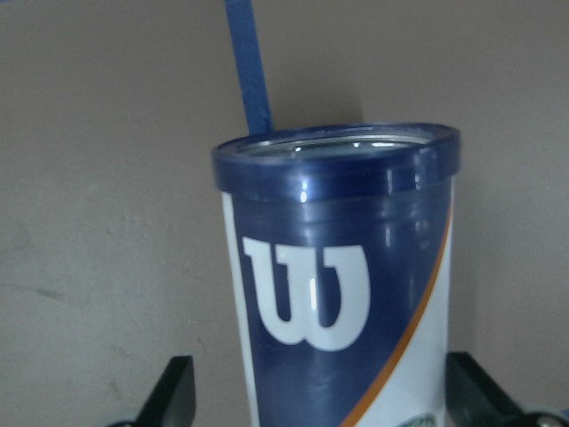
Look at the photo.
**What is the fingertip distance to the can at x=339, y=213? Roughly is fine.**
0.08 m.

